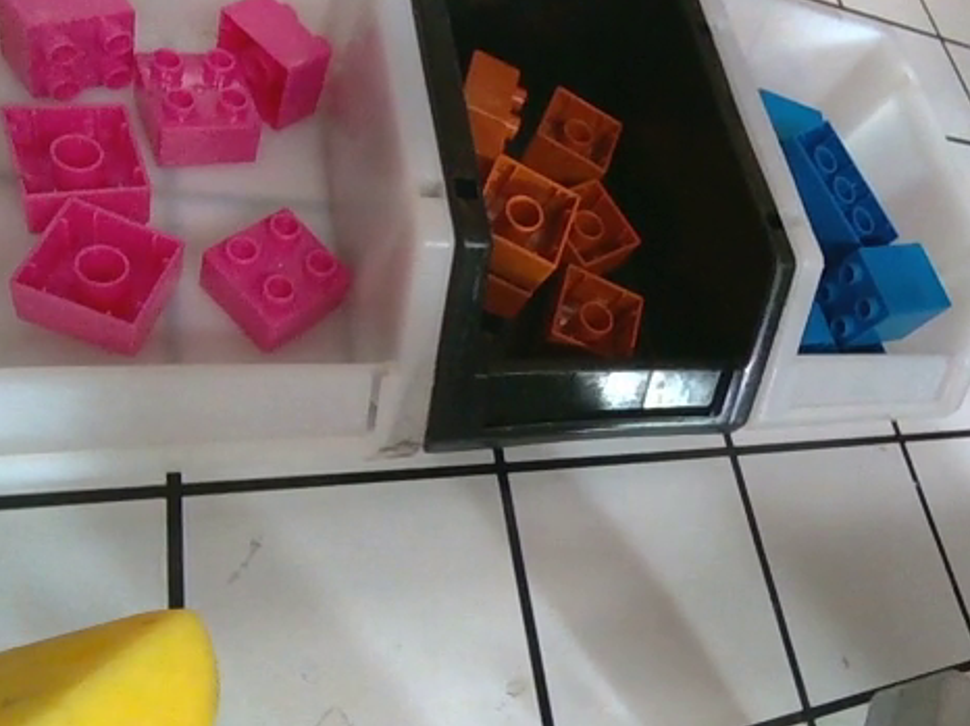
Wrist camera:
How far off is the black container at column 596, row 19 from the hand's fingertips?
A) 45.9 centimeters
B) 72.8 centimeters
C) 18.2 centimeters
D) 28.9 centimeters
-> D)
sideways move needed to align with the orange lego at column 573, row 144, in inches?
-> 0.7 inches left.
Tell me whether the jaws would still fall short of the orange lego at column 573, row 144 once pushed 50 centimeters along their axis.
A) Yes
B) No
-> B)
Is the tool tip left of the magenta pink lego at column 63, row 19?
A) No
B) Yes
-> A)
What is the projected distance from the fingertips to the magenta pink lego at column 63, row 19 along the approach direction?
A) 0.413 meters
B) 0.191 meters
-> B)
